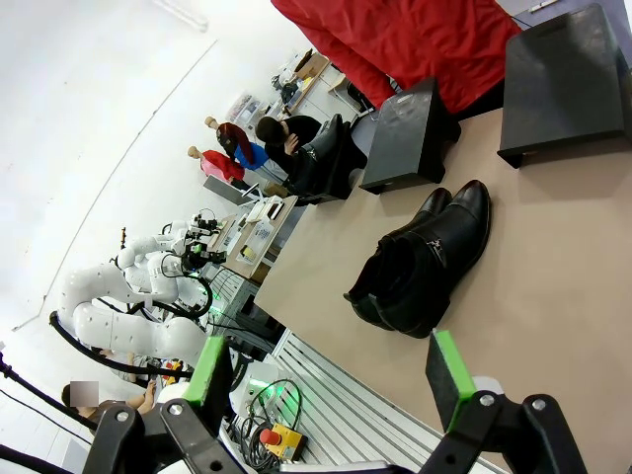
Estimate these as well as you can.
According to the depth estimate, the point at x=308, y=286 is 37 inches from the camera.
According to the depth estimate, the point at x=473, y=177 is 24 inches from the camera.
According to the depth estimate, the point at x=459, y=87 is 32 inches from the camera.
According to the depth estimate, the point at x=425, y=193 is 28 inches from the camera.
